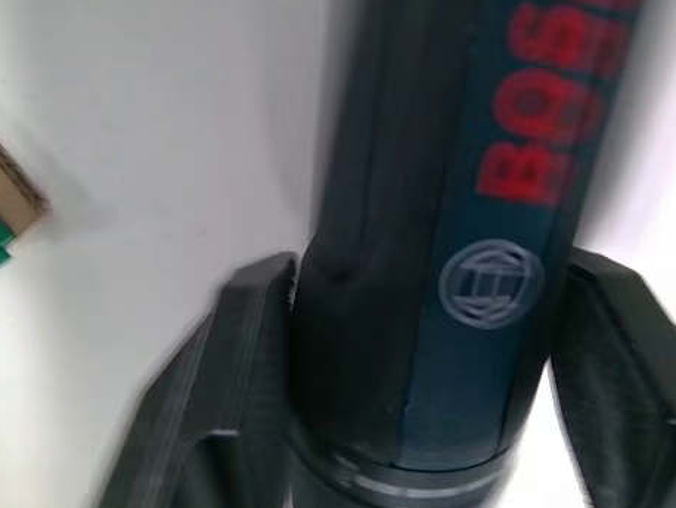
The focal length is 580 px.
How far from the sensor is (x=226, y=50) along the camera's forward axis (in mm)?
97

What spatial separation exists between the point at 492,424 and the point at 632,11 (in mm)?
55

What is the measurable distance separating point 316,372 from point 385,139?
0.034m

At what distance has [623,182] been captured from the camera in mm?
97

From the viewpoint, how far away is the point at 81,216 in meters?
0.120

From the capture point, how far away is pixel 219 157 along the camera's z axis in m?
0.107

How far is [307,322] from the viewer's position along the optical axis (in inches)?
3.29

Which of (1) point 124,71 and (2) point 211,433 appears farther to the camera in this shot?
(1) point 124,71

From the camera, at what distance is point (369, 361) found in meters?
0.075

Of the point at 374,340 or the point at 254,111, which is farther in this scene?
the point at 254,111

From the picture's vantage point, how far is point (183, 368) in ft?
0.232

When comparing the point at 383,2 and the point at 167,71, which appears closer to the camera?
the point at 383,2

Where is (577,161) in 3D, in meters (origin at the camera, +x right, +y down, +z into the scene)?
(0.028, -0.011, 0.065)

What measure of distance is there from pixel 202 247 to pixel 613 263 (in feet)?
0.248

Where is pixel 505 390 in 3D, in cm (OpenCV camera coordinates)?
(2.2, 1.8, 7.7)

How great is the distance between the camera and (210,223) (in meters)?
0.114

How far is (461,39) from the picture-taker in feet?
0.198

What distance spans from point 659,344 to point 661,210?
0.041 metres

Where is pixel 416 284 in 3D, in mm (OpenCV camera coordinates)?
(9, 4, 70)

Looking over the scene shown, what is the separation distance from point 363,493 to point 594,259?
4.7cm
